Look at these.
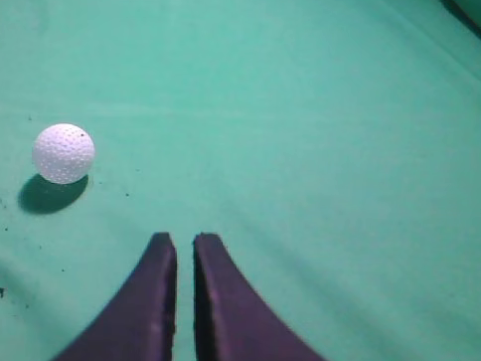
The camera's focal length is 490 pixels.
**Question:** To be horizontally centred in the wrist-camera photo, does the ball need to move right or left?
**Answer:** right

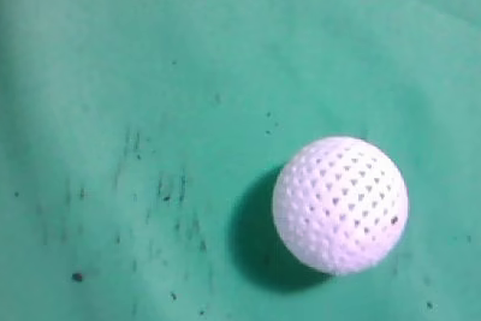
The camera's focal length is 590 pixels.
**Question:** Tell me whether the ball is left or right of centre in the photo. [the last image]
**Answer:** right

